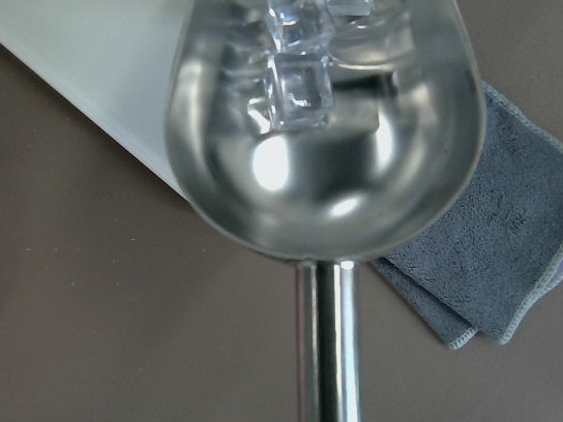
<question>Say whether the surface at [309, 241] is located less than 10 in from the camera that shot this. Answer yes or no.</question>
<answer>Yes.</answer>
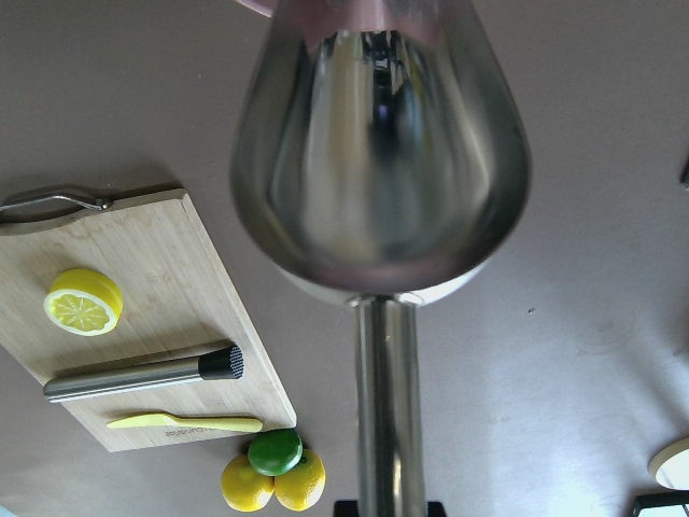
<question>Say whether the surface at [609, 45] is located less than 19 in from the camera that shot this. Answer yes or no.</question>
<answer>Yes.</answer>
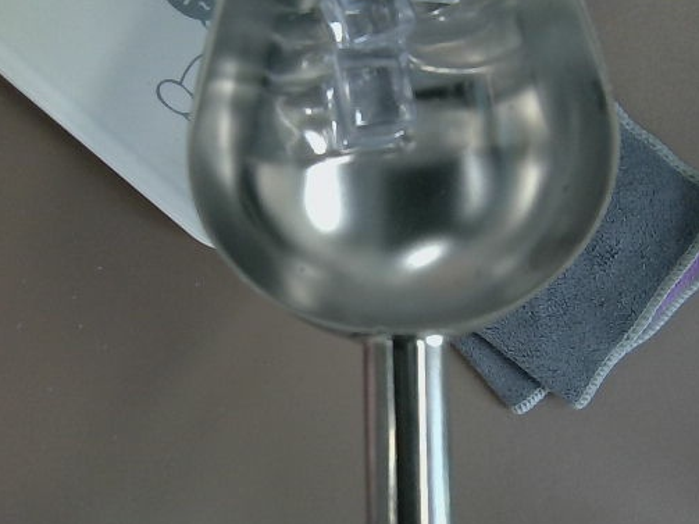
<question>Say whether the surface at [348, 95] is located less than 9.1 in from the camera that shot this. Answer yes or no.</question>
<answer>Yes.</answer>
